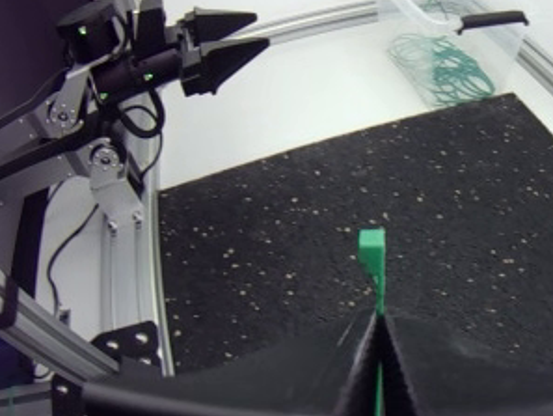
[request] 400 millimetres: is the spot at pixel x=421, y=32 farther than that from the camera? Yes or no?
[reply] yes
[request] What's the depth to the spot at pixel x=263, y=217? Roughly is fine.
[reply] 547 millimetres
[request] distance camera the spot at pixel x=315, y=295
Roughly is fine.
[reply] 463 millimetres
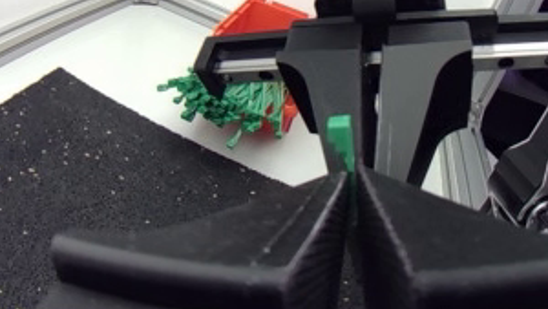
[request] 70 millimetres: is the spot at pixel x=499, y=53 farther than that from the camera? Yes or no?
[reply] yes
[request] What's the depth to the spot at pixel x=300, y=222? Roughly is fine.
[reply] 67 millimetres
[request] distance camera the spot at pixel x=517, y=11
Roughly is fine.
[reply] 618 millimetres
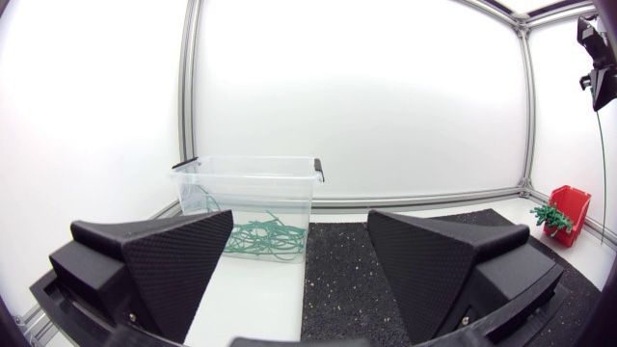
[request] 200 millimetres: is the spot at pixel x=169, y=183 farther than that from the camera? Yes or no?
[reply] yes
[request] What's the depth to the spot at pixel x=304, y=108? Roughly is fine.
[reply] 611 millimetres
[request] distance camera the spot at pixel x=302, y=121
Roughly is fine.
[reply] 619 millimetres
